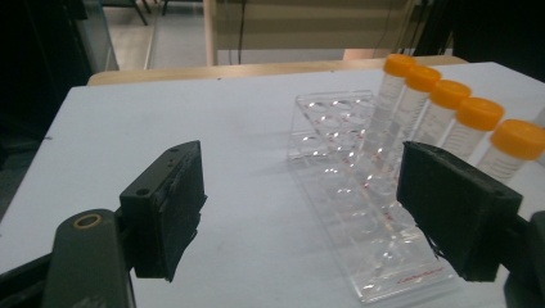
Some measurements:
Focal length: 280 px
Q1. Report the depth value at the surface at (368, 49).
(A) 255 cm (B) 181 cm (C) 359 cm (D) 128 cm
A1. (B) 181 cm

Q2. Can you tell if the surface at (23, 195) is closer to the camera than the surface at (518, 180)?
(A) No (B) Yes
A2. (B) Yes

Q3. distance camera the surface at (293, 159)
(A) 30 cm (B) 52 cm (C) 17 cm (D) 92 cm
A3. (A) 30 cm

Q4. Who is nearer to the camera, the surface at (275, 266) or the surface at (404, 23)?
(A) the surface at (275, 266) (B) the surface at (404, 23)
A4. (A) the surface at (275, 266)

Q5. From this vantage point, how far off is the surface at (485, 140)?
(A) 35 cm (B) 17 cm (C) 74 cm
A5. (A) 35 cm

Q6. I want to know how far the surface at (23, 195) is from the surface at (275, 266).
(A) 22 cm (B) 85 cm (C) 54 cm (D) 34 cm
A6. (A) 22 cm

